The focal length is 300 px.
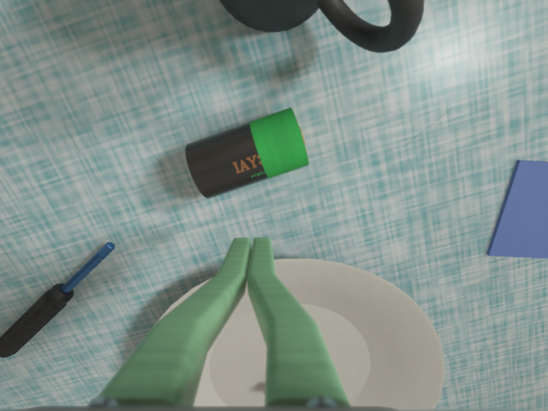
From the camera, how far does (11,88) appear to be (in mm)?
169

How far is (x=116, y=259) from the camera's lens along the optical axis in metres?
0.206

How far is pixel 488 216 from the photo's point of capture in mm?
201

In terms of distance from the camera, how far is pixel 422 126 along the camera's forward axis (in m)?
0.181

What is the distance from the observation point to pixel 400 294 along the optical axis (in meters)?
0.192

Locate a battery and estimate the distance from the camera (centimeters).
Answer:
(246, 154), 15.1 centimeters

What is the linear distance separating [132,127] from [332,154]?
123mm

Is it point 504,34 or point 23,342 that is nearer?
point 504,34

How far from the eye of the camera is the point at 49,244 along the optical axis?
20.1cm

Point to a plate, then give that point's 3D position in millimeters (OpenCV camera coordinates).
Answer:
(355,332), at (62, 97, 226)

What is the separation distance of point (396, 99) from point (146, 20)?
14.6 cm

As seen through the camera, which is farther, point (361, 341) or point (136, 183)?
point (361, 341)

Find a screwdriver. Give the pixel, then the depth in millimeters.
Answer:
(47, 307), 200 millimeters

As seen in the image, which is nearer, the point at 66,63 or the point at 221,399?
the point at 66,63

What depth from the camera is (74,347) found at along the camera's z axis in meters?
0.230

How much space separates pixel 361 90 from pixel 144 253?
0.176m

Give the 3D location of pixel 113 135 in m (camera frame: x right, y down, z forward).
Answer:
(-0.096, -0.042, 0.179)

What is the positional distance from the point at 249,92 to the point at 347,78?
57 millimetres

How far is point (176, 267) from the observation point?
209 millimetres

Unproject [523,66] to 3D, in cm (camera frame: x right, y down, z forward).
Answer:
(14.4, -8.0, 17.1)
